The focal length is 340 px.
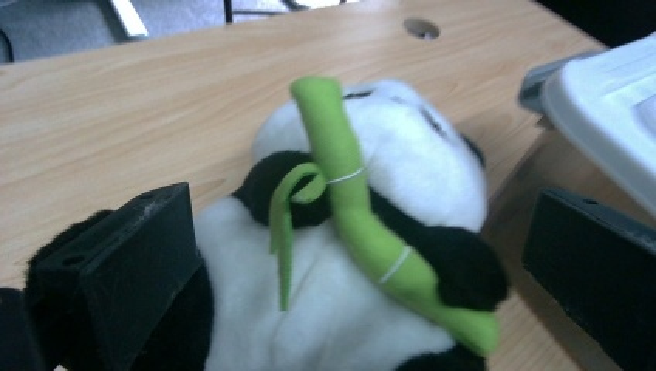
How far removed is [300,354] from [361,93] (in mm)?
139

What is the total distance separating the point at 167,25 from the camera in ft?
4.525

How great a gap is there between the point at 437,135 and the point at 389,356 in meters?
0.108

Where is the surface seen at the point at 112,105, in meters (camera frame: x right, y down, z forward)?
(-0.183, -0.068, 0.283)

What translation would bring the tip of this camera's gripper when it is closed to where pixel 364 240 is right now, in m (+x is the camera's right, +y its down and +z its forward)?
(0.004, 0.013, 0.011)

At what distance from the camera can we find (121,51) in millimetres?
324

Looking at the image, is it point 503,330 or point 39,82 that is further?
point 39,82

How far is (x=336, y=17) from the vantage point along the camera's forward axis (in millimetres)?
418

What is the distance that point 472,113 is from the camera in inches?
13.75

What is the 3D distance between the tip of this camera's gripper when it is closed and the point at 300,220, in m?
0.025

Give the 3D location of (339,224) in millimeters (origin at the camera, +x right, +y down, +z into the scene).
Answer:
(4, 15, 128)

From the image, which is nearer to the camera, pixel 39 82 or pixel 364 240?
pixel 364 240

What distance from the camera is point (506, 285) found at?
0.128 meters

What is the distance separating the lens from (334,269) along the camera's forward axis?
125 mm

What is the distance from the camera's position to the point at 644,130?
0.152 meters

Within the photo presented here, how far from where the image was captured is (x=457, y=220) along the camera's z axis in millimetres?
165

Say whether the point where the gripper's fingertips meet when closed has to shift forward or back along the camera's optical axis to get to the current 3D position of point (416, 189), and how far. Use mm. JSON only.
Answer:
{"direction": "forward", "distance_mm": 44}

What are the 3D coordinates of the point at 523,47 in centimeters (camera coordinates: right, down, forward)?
(26.3, -18.7, 44.8)

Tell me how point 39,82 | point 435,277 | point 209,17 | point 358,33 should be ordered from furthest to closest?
point 209,17, point 358,33, point 39,82, point 435,277

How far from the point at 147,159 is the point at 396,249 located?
0.216m

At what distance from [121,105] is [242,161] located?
0.119m

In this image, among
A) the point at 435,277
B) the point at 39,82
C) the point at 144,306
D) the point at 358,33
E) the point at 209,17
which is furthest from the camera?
the point at 209,17

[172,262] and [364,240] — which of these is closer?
[172,262]

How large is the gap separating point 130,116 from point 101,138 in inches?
1.18

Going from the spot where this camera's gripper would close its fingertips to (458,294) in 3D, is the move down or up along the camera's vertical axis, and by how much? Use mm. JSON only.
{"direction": "down", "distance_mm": 31}

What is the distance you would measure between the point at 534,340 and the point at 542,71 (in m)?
0.174

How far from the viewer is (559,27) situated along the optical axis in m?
0.497
